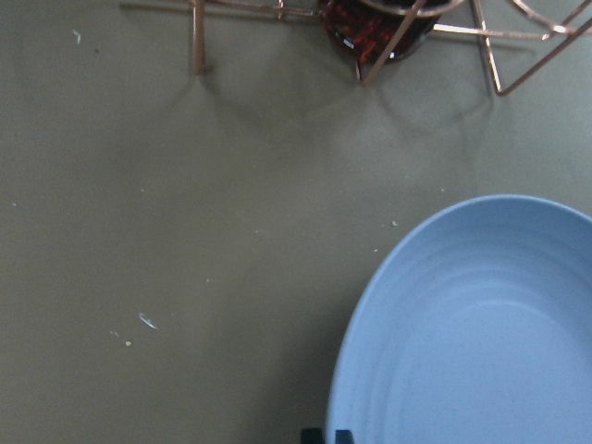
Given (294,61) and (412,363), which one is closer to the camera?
(412,363)

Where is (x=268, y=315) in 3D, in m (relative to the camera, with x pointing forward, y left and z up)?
(0.195, 0.013, -0.041)

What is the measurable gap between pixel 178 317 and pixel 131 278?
0.085 ft

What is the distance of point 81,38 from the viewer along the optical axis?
210 mm

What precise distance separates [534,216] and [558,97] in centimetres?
11.5

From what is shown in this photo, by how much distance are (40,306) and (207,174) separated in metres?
0.09

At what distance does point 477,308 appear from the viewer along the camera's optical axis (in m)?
0.22

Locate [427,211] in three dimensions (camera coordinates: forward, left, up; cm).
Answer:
(23.0, -7.0, 0.7)

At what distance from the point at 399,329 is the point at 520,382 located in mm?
72

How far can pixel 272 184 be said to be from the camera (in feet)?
0.70

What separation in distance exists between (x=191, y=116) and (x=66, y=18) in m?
0.08

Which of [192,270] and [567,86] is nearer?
[192,270]

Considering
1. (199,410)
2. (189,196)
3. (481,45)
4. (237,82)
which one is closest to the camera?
(199,410)

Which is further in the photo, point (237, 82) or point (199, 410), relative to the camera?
point (237, 82)

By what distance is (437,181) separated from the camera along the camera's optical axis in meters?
0.24

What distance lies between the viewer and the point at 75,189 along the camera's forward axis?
190 mm

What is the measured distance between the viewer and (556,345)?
0.22 meters

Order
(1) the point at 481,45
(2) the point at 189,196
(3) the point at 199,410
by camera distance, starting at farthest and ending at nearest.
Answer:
(1) the point at 481,45 → (2) the point at 189,196 → (3) the point at 199,410

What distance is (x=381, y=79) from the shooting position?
0.805ft

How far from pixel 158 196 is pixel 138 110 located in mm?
45

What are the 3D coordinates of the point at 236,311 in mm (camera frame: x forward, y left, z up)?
(192, 27, -39)

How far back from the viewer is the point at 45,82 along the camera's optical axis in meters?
0.20

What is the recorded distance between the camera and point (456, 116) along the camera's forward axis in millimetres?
251
